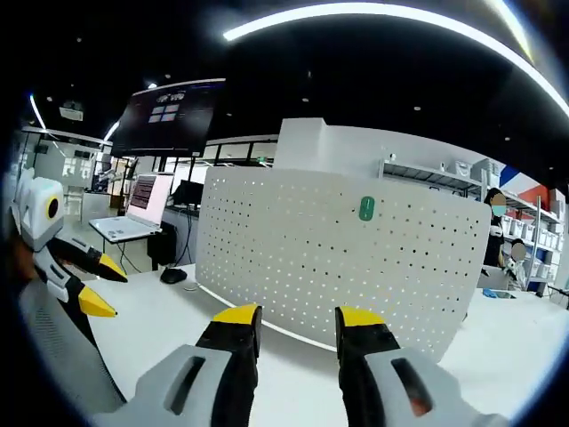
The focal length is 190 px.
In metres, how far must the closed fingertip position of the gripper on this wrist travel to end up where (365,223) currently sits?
0.232

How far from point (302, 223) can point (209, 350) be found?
32.6 cm

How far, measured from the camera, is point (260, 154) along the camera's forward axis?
398.0 cm

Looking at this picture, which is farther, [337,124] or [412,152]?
[337,124]

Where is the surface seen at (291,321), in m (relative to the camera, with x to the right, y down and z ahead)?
(-0.006, 0.233, 0.379)

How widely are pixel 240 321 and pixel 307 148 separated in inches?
118.52

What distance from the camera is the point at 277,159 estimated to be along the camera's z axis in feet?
9.932

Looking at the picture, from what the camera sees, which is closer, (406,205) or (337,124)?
(406,205)

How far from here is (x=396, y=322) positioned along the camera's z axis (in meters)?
0.287

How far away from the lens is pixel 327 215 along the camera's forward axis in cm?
35.2

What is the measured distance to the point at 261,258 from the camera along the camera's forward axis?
41.1cm

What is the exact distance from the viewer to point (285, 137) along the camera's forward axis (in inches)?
118.34

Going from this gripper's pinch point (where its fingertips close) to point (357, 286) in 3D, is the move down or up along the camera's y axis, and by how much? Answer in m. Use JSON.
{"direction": "down", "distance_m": 0.072}

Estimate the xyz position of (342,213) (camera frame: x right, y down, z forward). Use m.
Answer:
(0.090, -0.007, 0.341)

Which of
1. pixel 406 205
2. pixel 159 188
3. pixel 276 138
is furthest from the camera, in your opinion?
pixel 276 138

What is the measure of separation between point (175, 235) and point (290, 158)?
6.959ft

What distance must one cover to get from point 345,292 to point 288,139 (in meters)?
3.033

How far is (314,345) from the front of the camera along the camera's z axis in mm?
350

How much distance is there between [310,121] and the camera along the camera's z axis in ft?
9.382

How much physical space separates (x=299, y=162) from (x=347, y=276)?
2.729 m

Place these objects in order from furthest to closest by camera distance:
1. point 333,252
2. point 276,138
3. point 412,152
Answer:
1. point 276,138
2. point 412,152
3. point 333,252

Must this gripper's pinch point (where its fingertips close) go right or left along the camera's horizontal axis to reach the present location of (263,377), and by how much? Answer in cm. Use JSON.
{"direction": "left", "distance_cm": 6.3}

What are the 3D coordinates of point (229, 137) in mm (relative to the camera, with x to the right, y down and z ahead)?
(-1594, -2010, 4216)

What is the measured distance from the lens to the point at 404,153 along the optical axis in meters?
2.394

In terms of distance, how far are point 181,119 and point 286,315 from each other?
762mm

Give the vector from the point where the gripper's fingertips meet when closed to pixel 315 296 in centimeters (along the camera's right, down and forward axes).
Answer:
(3.2, 10.4, 23.1)

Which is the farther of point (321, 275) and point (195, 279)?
point (195, 279)
